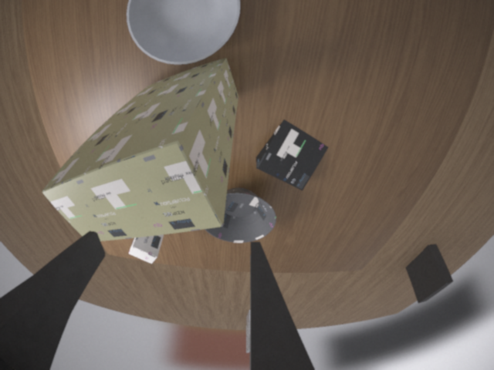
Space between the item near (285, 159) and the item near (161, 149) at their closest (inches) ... 3.1 inches
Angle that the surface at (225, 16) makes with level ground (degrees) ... 43 degrees
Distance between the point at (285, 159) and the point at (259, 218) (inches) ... 5.9 inches
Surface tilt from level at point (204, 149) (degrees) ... 90 degrees
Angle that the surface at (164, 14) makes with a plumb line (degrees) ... 88 degrees
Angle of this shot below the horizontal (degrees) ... 49 degrees
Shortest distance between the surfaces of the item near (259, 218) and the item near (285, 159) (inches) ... 1.7 inches
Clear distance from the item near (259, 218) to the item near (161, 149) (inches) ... 5.4 inches
